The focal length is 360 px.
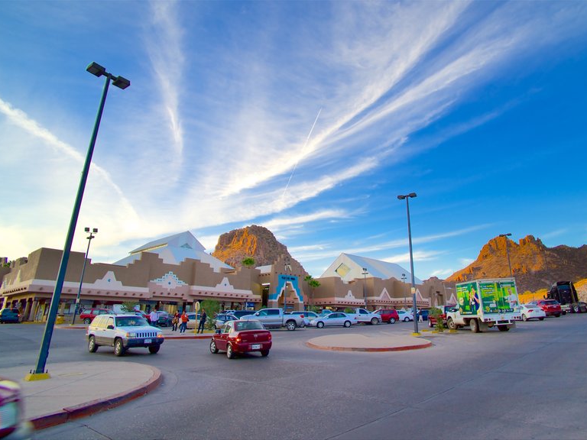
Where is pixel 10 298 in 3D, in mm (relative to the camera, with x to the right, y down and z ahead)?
(-42200, 11870, 58325)

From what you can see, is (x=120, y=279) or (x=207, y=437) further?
(x=120, y=279)

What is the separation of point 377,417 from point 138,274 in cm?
5484

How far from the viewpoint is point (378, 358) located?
1269 cm

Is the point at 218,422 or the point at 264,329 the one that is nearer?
the point at 218,422

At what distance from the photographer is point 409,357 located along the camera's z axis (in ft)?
41.7

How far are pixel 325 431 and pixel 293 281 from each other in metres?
66.9

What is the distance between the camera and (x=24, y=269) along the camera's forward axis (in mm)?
54668

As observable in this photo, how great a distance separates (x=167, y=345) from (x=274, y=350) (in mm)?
6965

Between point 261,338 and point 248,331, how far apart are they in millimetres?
622

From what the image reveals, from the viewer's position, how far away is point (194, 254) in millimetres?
73252

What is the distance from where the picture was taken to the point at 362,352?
48.8 ft

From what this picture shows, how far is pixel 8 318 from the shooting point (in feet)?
151

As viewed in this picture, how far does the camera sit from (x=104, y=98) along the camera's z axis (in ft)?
37.3

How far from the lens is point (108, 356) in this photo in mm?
15677

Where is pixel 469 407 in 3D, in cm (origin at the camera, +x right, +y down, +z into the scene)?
(303, 323, 589)

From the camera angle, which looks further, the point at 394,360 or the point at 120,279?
the point at 120,279

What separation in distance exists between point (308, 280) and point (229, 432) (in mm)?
75312

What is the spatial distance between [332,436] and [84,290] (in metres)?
53.2

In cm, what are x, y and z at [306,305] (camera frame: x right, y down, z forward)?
(284, 1790, 7429)

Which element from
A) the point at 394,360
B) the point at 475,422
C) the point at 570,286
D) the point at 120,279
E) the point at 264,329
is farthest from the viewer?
the point at 120,279

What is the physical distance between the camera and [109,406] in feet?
23.1

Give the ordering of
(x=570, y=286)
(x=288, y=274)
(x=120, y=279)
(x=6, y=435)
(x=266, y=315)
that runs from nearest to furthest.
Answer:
(x=6, y=435) → (x=266, y=315) → (x=570, y=286) → (x=120, y=279) → (x=288, y=274)
